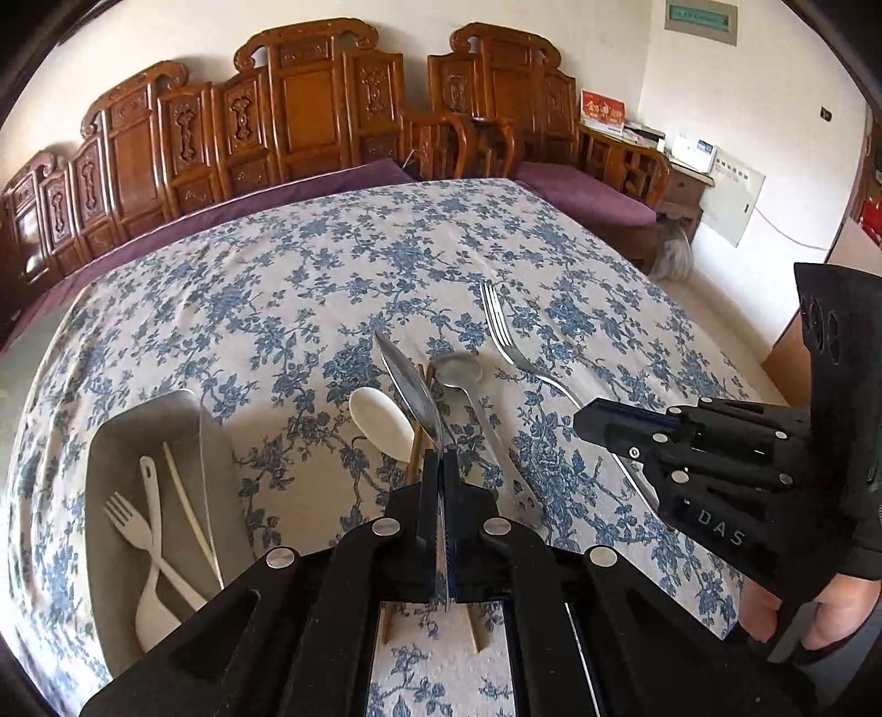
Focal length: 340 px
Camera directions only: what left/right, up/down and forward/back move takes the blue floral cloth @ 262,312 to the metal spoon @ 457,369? right: 20.7 centimeters / down: 6.3 centimeters / back: 4.1 centimeters
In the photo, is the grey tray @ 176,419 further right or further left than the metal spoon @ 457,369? left
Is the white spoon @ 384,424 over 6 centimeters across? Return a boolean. false
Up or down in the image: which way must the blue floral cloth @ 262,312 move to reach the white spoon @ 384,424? down
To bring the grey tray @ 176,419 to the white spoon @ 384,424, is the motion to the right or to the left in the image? right
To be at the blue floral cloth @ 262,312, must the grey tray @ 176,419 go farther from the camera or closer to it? farther
